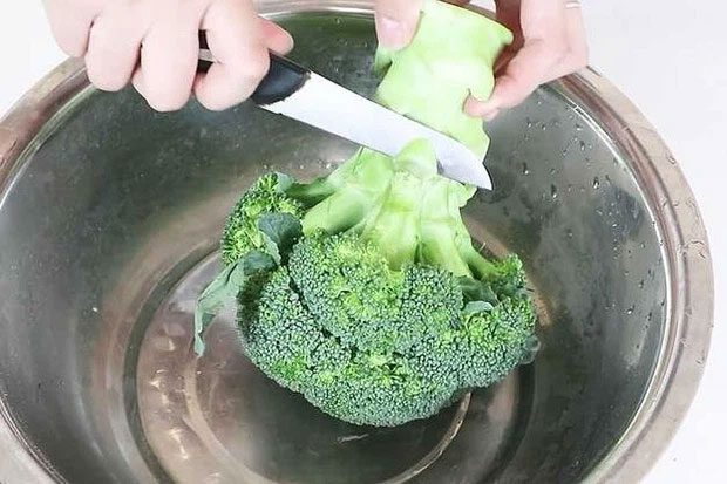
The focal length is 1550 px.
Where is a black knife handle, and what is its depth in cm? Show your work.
Position in the image: (272, 80)
Opposite edges: (201, 60), (301, 86)
Apparent size = √((301 − 201)² + (86 − 60)²) = 103 px
Actual size ≈ 5.0 cm
Depth = focal length × actual size ÷ apparent size = 1550 × 5.0 ÷ 103 = 75.2 cm
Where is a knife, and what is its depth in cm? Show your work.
Position in the image: (358, 118)
Opposite edges: (201, 53), (489, 177)
Apparent size = √((489 − 201)² + (177 − 53)²) = 314 px
Actual size ≈ 15.5 cm
Depth = focal length × actual size ÷ apparent size = 1550 × 15.5 ÷ 314 = 76.5 cm
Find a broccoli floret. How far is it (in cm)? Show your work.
Position in the image: (378, 332)
Opposite edges: (246, 313), (523, 355)
Apparent size = √((523 − 246)² + (355 − 313)²) = 280 px
Actual size ≈ 14.4 cm
Depth = focal length × actual size ÷ apparent size = 1550 × 14.4 ÷ 280 = 79.7 cm
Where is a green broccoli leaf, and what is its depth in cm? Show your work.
Position in the image: (226, 291)
Opposite edges: (195, 352), (260, 251)
Apparent size = √((260 − 195)² + (352 − 251)²) = 120 px
Actual size ≈ 6.3 cm
Depth = focal length × actual size ÷ apparent size = 1550 × 6.3 ÷ 120 = 81.4 cm
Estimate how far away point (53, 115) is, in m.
0.840
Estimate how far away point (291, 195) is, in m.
0.853
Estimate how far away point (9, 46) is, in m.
1.010
